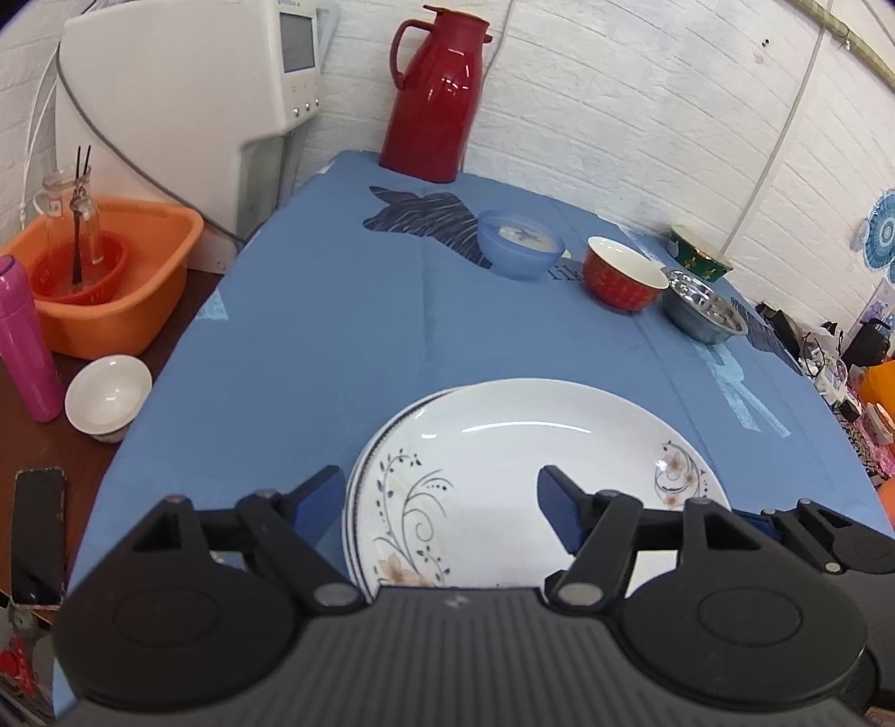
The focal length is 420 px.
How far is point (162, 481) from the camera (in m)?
0.173
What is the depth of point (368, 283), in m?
0.358
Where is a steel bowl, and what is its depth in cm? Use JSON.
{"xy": [682, 303], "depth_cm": 46.3}
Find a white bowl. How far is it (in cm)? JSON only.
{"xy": [110, 390], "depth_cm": 34.8}
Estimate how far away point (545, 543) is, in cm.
18.3
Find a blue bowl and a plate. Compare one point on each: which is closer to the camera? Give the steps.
Blue bowl: at (520, 248), depth ≈ 41.2 cm
Plate: at (430, 465), depth ≈ 17.9 cm
Depths: 17.9 < 41.2
Closer to the camera: plate
